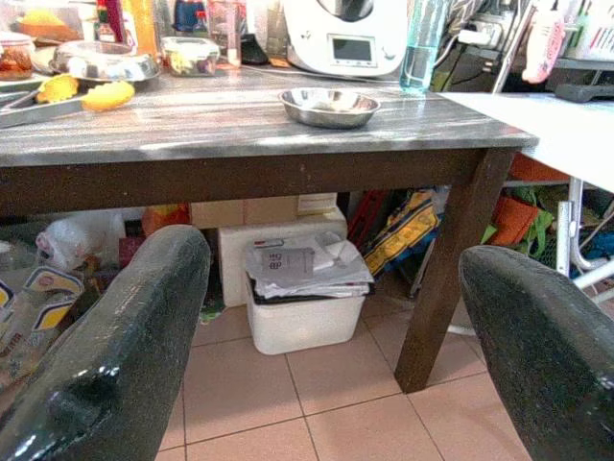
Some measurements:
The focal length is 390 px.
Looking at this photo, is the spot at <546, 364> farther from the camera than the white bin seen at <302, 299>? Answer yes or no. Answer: no
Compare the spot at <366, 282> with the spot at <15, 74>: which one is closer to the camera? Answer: the spot at <15, 74>
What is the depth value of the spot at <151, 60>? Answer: 27.2 inches
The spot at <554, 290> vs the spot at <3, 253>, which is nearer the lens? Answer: the spot at <554, 290>
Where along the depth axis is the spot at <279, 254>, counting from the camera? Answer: 41.8 inches
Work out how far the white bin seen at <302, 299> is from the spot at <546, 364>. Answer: 36.8 inches
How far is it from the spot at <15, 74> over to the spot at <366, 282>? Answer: 32.1 inches
